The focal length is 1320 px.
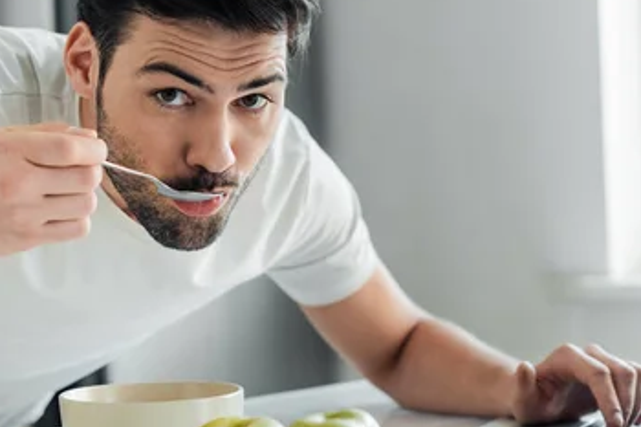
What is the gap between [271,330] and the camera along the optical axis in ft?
8.71

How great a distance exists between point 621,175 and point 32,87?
122cm

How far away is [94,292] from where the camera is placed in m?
1.50

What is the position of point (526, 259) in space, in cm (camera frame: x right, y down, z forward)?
(38, 8, 244)

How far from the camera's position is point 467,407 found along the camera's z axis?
1.48 metres

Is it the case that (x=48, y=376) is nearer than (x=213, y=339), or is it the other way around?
(x=48, y=376)

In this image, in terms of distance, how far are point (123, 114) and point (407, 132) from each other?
1294 millimetres

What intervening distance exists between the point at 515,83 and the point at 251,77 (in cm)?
119

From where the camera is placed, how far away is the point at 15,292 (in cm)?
146

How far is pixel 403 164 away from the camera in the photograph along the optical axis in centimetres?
263

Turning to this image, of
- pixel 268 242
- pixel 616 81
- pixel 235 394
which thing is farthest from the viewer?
pixel 616 81

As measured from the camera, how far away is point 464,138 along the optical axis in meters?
2.54

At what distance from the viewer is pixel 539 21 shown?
2.41 m

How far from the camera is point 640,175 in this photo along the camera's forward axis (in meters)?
2.40

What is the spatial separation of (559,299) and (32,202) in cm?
153

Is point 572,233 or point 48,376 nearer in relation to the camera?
point 48,376

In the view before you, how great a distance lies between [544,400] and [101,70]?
59 centimetres

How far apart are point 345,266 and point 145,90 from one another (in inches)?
17.8

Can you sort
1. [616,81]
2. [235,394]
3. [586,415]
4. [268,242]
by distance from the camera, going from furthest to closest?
[616,81] → [268,242] → [586,415] → [235,394]

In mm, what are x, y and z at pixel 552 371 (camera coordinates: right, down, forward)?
(240, 163, 1366)

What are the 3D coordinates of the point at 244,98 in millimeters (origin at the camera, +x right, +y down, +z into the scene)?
(-80, -121, 1394)

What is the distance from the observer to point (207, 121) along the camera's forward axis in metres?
1.35

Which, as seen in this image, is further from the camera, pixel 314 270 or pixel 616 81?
pixel 616 81
